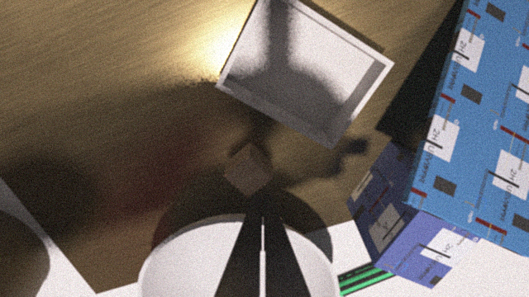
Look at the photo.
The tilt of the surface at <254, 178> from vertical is 90°.
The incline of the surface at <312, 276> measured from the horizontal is 47°.
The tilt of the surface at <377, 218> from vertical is 0°.
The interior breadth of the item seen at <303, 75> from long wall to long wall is 5.7 centimetres.
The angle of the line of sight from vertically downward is 24°.
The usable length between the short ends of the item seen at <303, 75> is 7.7 centimetres.
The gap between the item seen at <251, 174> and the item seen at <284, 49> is 2.9 centimetres.
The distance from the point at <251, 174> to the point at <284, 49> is 8.3 centimetres.
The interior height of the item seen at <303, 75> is 2.1 centimetres.
